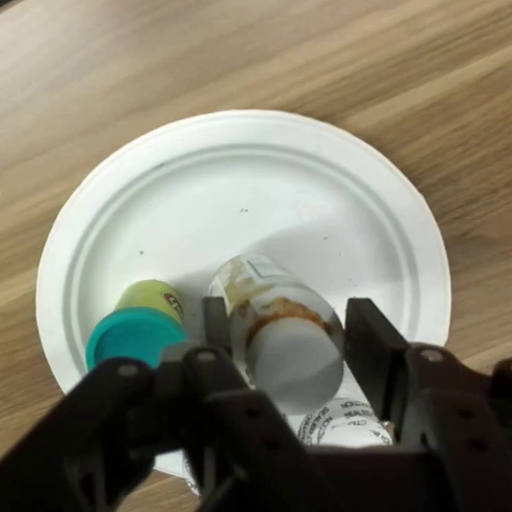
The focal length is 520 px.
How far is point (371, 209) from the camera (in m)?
0.266
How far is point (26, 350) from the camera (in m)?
0.308
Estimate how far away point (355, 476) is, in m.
0.089
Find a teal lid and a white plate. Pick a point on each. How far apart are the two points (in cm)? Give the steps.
Teal lid: at (132, 335), depth ≈ 24.6 cm
White plate: at (237, 182), depth ≈ 27.0 cm
Offset across the image ≈ 9.1 cm
Depth offset = 27.0 − 24.6 = 2.4 cm
Distance = √(offset across the image² + depth offset²) = √(9.1² + 2.4²) = 9.4 cm
